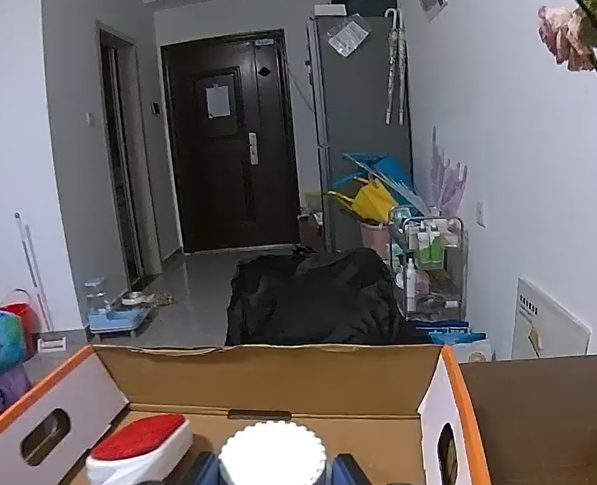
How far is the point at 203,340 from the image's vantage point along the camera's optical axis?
2527mm

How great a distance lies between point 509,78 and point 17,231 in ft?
8.363

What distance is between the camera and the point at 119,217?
11.344 feet

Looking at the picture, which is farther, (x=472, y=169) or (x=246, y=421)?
(x=472, y=169)

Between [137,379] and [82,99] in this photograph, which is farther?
[82,99]

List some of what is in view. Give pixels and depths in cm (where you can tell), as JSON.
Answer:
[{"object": "white ribbed cap", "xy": [272, 483], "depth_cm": 12.3}, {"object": "cardboard box", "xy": [431, 395]}]

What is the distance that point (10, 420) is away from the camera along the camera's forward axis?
0.301m

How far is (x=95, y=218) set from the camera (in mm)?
2969

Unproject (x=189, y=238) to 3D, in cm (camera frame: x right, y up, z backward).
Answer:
(-106.7, 5.9, -476.1)

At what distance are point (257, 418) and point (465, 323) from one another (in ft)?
5.376

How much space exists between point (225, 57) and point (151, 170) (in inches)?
52.77

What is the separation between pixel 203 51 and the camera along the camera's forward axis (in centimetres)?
441.0

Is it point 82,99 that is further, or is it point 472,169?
point 82,99

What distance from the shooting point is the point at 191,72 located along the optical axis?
4.456 meters

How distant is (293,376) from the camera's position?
0.403m

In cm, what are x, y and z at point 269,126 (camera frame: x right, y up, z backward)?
(-26.8, 111.7, -456.6)

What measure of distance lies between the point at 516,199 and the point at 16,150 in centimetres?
248.9

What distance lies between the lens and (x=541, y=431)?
1.174 feet
